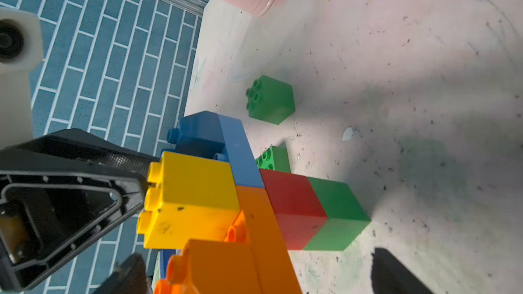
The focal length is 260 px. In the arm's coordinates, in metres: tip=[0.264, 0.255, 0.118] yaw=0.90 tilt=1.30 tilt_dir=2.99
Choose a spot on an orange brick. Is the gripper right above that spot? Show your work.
Orange brick: at (229, 287)
Where the gripper would land: (432, 268)
Offset right in the picture ≈ -0.008 m
Offset up in the picture ≈ -0.008 m
Picture right, in the arm's axes = (cos(yaw), sin(yaw)) = (cos(0.90), sin(0.90)) = (0.622, 0.783)
Picture up, in the arm's axes = (-sin(yaw), cos(yaw)) = (-0.783, 0.622)
Move = offset right · picture right + offset up · picture up = -0.008 · (0.622, 0.783) + (-0.008) · (-0.783, 0.622) = (0.001, -0.011) m
New position = tip + move = (0.264, 0.255) + (0.001, -0.011) = (0.265, 0.244) m
Length of the move = √(0.001² + (-0.011)²) = 0.011 m
Lined up (within 0.02 m)? 0.011 < 0.02, so yes
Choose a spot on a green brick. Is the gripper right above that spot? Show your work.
Green brick: at (335, 212)
Where the gripper would land: (432, 268)
Offset right in the picture ≈ -0.032 m
Offset up in the picture ≈ 0.028 m
Picture right, in the arm's axes = (cos(yaw), sin(yaw)) = (cos(0.90), sin(0.90)) = (0.622, 0.783)
Picture up, in the arm's axes = (-sin(yaw), cos(yaw)) = (-0.783, 0.622)
Move = offset right · picture right + offset up · picture up = -0.032 · (0.622, 0.783) + 0.028 · (-0.783, 0.622) = (-0.042, -0.008) m
New position = tip + move = (0.264, 0.255) + (-0.042, -0.008) = (0.222, 0.247) m
Length of the move = √((-0.042)² + (-0.008)²) = 0.043 m
Lined up (within 0.02 m)? 0.043 ≥ 0.02, so no
